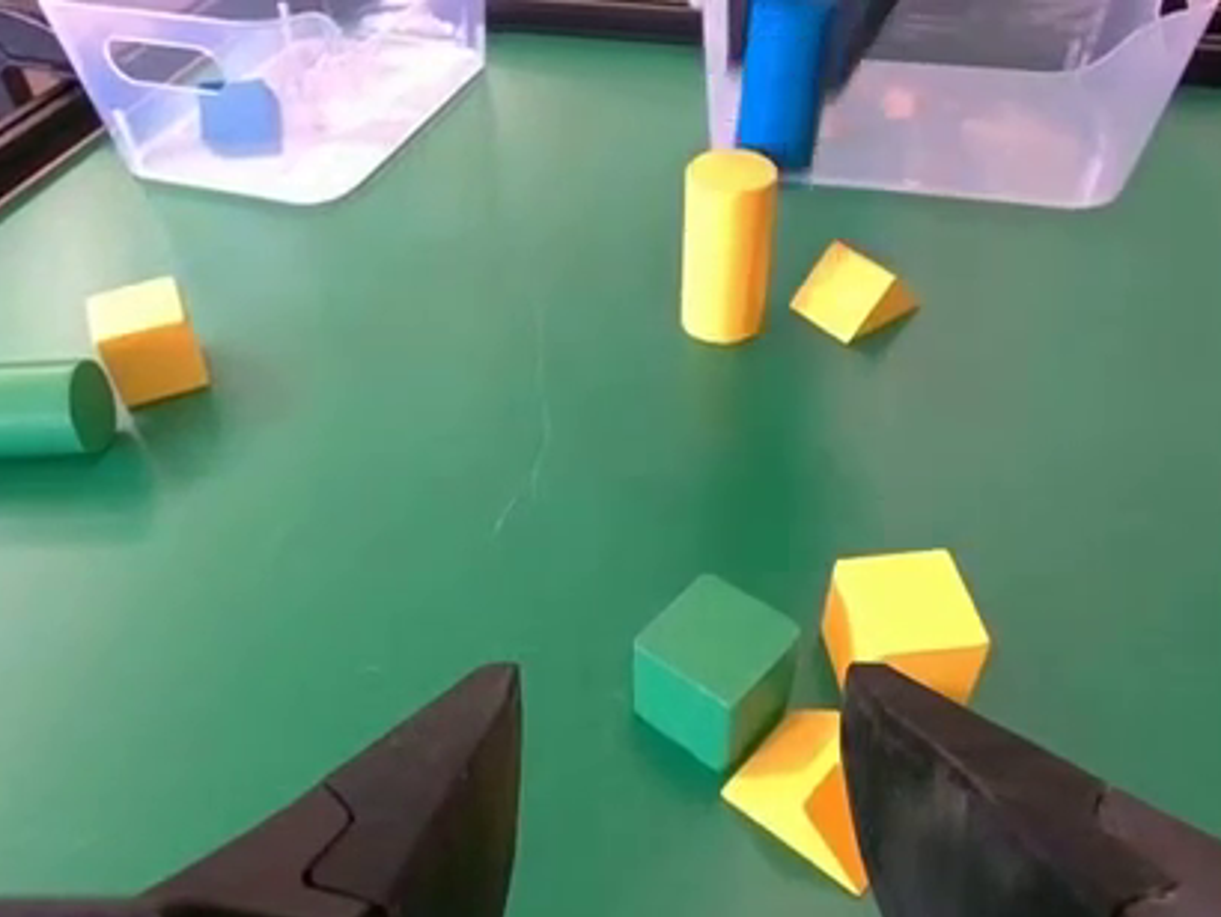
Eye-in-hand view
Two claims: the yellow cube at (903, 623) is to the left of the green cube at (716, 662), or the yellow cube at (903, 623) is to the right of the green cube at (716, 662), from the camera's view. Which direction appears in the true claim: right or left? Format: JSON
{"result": "right"}
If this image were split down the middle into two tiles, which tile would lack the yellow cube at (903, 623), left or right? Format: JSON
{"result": "left"}
